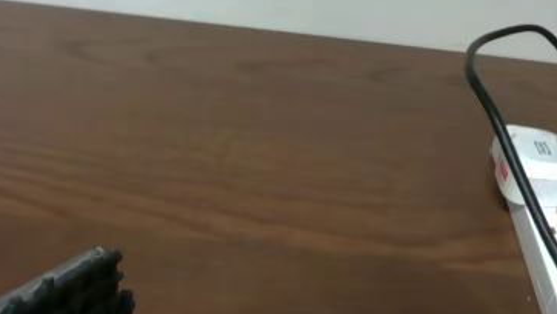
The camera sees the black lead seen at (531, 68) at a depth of 53.9 centimeters.
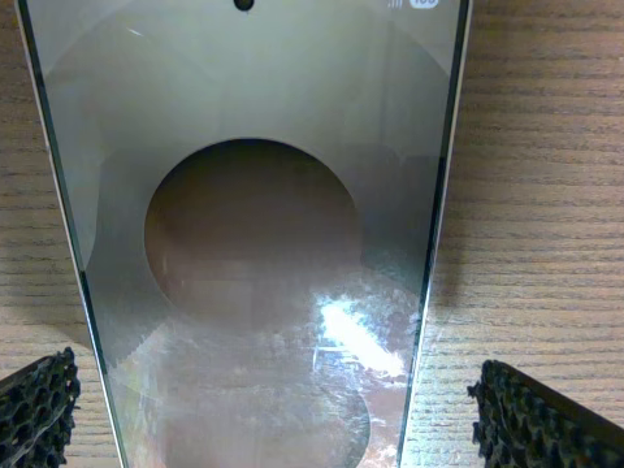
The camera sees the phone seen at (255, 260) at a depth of 9.8 centimeters.
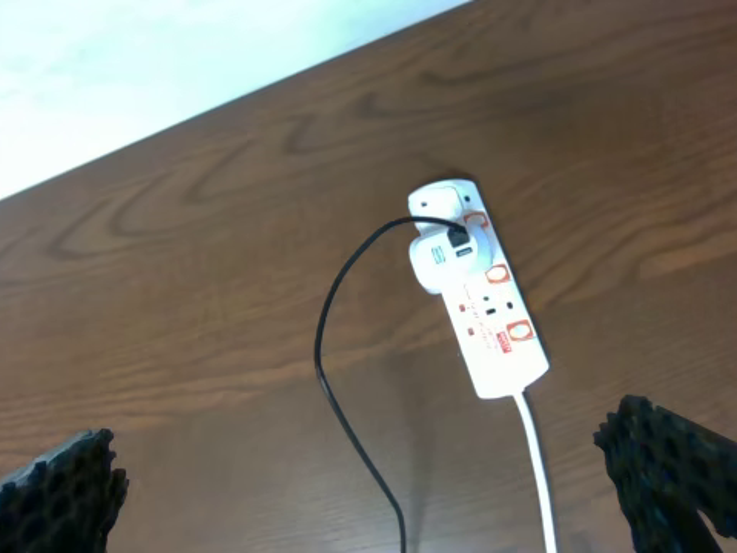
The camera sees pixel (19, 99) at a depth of 50.3 centimeters.
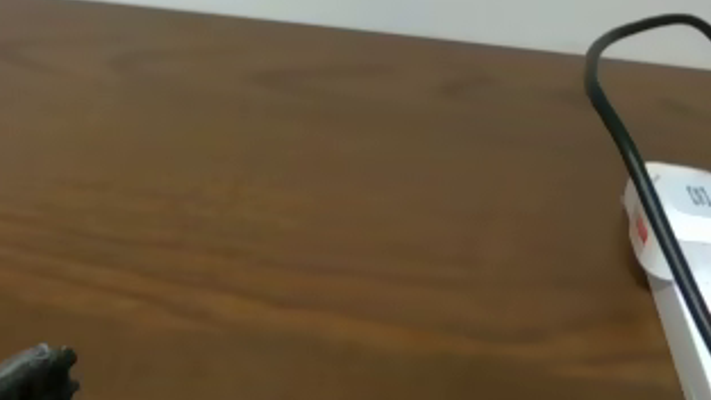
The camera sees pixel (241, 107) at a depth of 48.9 centimeters.
